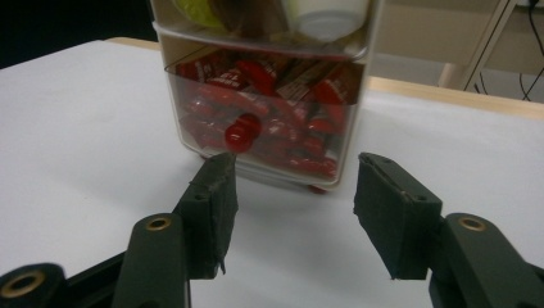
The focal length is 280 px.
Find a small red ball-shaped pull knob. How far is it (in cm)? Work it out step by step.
Location: (241, 135)
Opposite edges: (233, 123), (252, 142)
Size in the image = √((252 − 233)² + (142 − 123)²) = 27 px
True size ≈ 1.6 cm
Depth = focal length × true size ÷ size in the image = 280 × 1.6 ÷ 27 = 16.6 cm
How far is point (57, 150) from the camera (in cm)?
24.2
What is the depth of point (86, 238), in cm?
17.4
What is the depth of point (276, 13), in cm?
12.7
